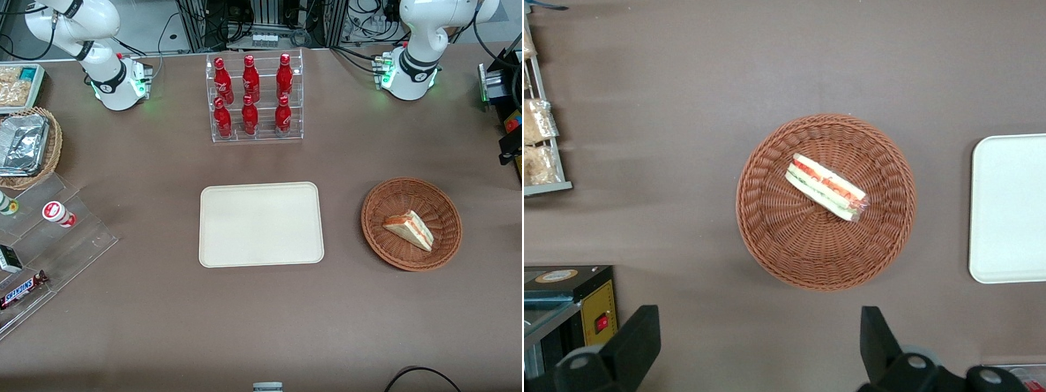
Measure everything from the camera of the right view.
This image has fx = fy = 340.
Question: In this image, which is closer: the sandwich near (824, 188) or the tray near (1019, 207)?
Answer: sandwich

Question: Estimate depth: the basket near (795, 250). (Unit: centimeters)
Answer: 61.2

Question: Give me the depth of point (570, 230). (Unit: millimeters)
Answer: 633

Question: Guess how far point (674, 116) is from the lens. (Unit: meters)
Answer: 0.601

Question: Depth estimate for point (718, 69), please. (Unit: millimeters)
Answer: 588

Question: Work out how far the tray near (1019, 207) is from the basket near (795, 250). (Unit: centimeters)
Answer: 40.9

